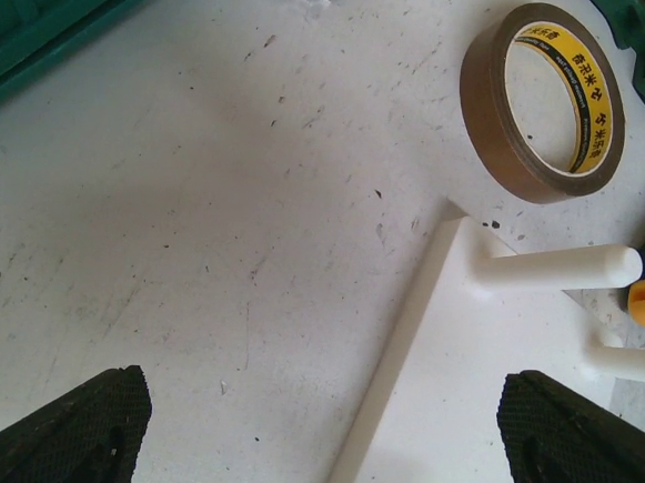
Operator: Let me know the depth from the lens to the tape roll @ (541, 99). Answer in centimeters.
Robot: 23.5 cm
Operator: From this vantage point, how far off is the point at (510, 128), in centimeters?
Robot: 19.4 cm
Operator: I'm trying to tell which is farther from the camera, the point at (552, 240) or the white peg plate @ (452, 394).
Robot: the point at (552, 240)
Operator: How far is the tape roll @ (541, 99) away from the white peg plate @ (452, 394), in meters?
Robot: 0.169 m
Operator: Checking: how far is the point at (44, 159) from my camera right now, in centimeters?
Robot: 13.2 cm
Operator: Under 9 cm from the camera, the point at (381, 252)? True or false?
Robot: false
